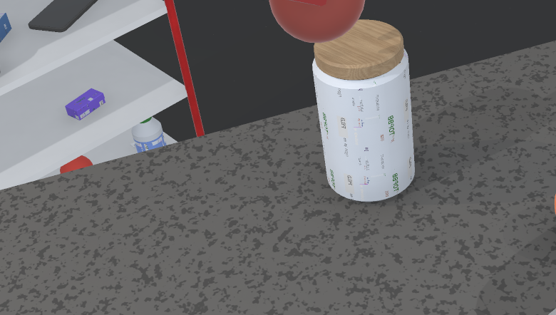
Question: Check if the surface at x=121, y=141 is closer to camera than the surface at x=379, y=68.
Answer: no

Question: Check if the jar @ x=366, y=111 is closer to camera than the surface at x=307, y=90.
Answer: yes

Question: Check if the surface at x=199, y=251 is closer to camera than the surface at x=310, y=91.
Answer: yes

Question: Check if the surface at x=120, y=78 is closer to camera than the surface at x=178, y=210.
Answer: no

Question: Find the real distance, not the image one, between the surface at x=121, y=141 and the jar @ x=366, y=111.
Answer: 1.09 meters

